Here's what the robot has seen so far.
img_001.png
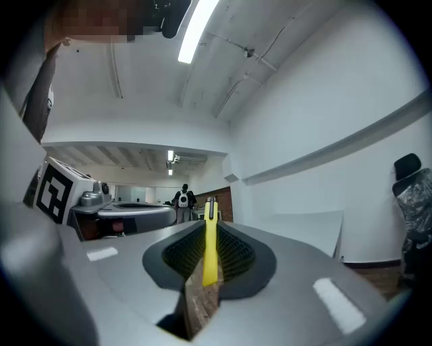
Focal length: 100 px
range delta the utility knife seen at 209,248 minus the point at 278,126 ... -3.9 feet.
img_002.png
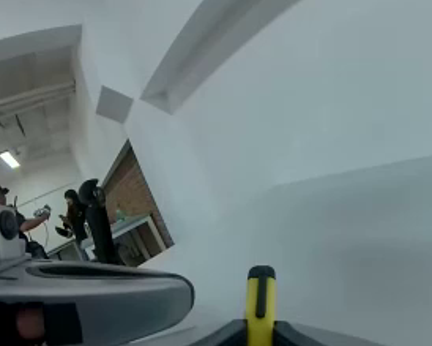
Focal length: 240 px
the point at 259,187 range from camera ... 3.4 feet.
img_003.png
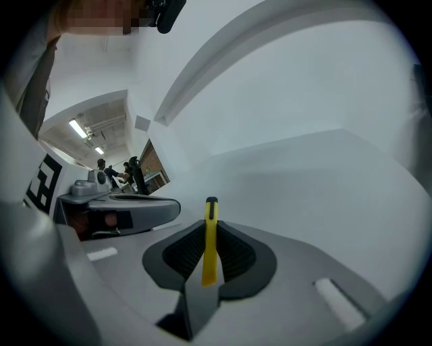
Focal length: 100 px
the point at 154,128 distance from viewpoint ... 3.7 feet.
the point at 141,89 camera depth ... 3.1 feet.
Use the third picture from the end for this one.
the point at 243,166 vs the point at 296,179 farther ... The point at 243,166.
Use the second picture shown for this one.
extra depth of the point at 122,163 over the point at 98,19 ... 4.8 feet.
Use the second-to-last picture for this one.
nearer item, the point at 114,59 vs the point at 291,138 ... The point at 291,138.
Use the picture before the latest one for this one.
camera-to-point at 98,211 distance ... 5.1 feet.
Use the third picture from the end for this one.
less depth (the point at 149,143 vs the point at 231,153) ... The point at 149,143.
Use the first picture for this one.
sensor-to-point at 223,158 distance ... 7.8 feet.
